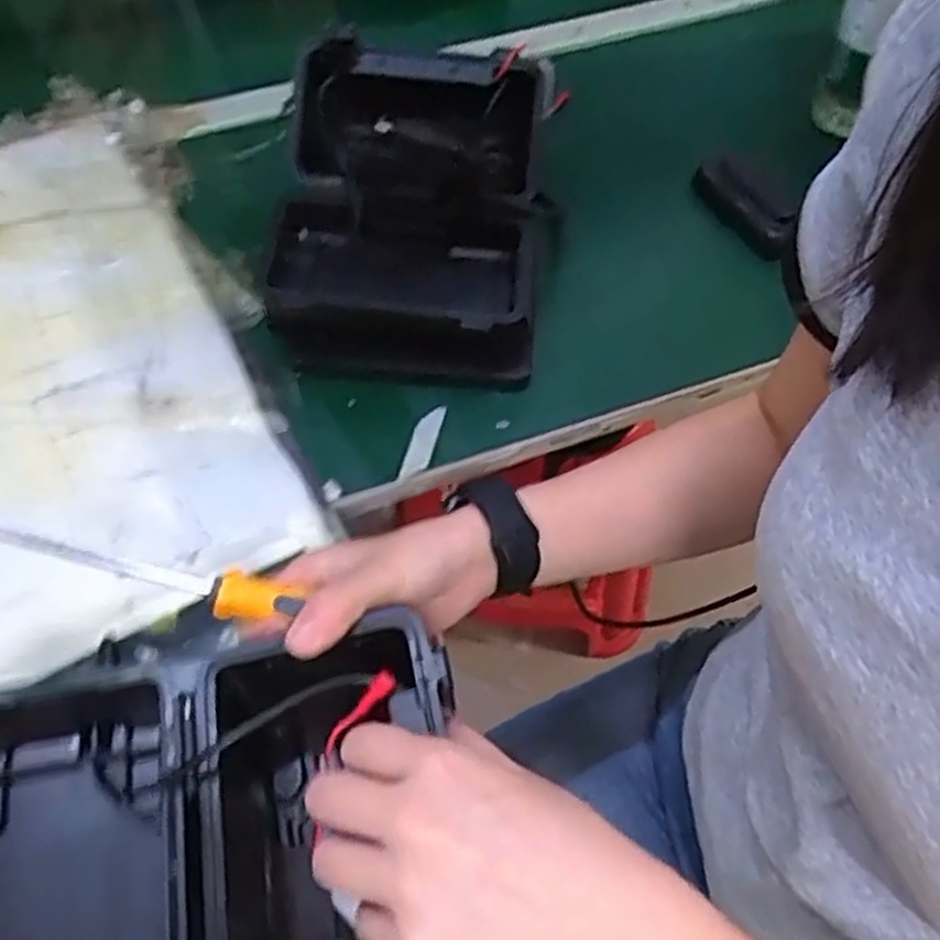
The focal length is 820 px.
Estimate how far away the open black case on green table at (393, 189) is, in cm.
55.2
